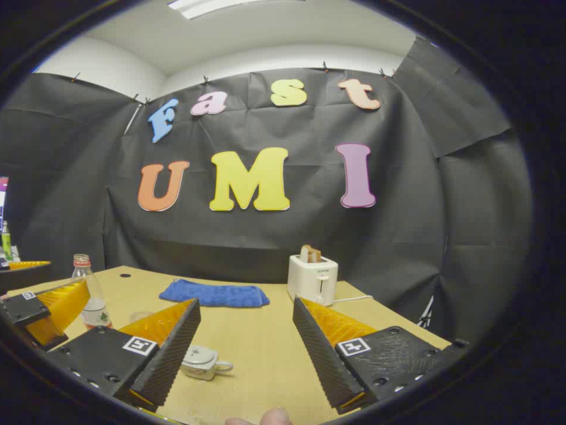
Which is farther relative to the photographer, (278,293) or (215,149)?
(215,149)

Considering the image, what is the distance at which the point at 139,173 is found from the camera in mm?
831

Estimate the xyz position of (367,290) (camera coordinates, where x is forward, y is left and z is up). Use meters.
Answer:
(0.703, -0.387, -0.379)

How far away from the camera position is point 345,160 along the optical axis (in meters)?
0.716

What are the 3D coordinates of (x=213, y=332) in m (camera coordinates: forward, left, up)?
(0.338, 0.150, -0.325)

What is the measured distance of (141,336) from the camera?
5.8cm

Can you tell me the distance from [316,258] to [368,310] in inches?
10.62

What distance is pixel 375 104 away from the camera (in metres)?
0.734

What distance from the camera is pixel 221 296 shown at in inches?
20.86

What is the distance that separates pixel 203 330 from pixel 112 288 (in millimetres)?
424

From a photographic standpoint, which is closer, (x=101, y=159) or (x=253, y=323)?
(x=253, y=323)

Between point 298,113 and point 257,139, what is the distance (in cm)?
25.9

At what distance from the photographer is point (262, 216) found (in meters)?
0.762

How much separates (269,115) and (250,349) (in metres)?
1.016

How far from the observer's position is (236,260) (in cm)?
74.4

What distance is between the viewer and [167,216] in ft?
2.543

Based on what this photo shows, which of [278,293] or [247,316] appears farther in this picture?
[278,293]
